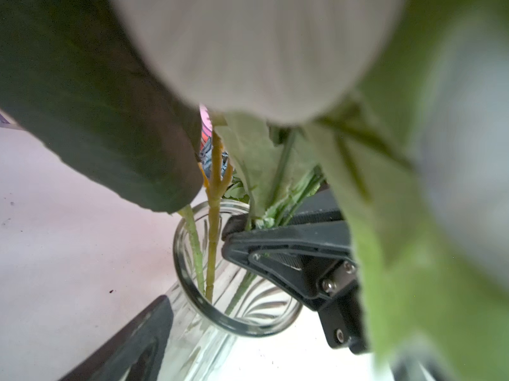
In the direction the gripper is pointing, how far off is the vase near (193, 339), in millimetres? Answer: The vase near (193, 339) is 104 millimetres ahead.
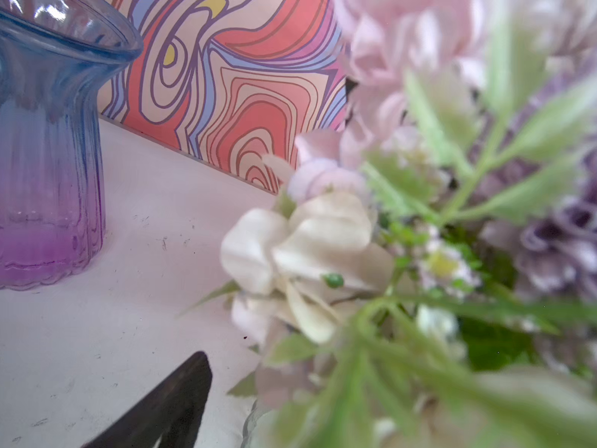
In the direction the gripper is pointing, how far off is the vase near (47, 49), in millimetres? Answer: The vase near (47, 49) is 92 millimetres ahead.
